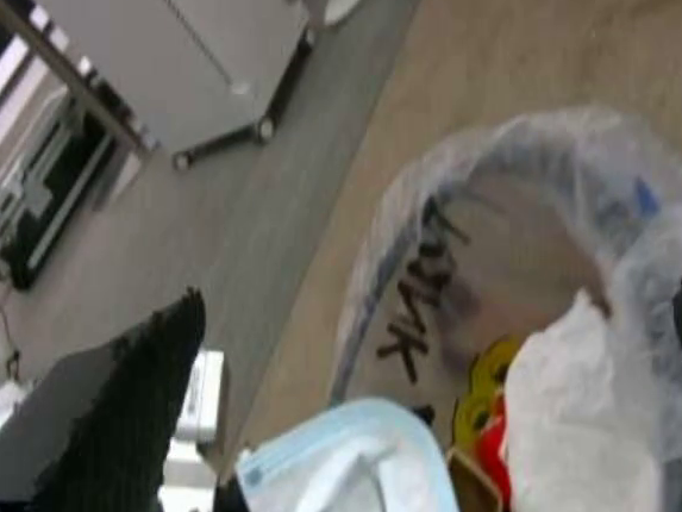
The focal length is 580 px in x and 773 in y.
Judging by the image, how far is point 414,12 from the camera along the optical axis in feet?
4.913

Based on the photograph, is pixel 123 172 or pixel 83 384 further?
pixel 123 172

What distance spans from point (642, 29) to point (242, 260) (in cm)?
95.8

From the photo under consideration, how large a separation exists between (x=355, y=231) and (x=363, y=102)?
35.1 cm

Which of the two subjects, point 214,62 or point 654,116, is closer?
point 654,116

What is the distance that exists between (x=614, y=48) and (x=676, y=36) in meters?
0.100

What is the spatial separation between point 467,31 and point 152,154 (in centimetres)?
156.3

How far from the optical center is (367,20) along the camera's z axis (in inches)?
65.30

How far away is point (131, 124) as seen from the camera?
2677 millimetres

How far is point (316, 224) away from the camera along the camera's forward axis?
1314mm

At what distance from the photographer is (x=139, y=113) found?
6.319 ft

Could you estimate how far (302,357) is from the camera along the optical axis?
1.105m

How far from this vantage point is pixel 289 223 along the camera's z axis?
4.585ft

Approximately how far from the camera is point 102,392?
88mm

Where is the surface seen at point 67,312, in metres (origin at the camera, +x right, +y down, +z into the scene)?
(-0.989, 0.160, 2.210)

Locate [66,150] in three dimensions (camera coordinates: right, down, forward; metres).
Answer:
(-1.225, -0.347, 2.769)

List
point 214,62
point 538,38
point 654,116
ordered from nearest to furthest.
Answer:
point 654,116 < point 538,38 < point 214,62

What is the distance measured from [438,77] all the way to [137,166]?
5.362 ft

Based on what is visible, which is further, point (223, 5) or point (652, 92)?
point (223, 5)

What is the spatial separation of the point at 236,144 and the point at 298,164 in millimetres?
429

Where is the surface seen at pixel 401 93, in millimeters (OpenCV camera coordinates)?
(141, -276, 1344)

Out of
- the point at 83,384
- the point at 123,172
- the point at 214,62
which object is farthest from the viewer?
the point at 123,172

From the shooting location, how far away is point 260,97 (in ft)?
5.501
